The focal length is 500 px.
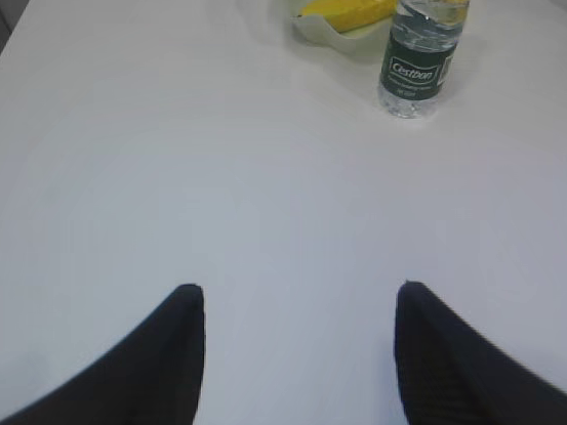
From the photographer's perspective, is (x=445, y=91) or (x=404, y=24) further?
(x=445, y=91)

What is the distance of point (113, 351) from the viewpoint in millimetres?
90

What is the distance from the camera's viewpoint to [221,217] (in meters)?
0.406

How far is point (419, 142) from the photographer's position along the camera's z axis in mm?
459

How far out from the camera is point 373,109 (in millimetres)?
484

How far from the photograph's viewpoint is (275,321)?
356 mm

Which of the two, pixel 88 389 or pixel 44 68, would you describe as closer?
pixel 88 389

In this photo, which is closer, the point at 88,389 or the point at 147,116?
the point at 88,389

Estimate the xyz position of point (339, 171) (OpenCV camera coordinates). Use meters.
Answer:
(0.049, -0.036, 0.436)

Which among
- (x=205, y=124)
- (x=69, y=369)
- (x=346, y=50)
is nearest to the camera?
(x=69, y=369)

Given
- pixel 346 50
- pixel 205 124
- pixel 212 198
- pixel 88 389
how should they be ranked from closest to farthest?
pixel 88 389 < pixel 212 198 < pixel 205 124 < pixel 346 50

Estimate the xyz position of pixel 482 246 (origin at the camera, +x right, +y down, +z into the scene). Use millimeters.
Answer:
(155, 26, 395)

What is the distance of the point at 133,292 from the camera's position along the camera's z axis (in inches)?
14.45

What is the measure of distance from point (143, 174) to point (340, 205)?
0.170 m

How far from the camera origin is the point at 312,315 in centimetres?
35.9

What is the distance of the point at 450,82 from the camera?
0.511m

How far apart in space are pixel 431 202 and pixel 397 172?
0.130 feet

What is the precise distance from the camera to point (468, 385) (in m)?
0.078

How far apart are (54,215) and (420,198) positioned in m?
0.296

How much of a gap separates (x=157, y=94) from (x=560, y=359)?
0.402 metres

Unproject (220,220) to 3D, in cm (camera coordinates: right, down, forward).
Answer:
(-5.0, 0.6, 40.4)

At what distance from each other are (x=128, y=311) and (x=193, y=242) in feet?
0.225

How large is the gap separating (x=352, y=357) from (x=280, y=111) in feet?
0.798
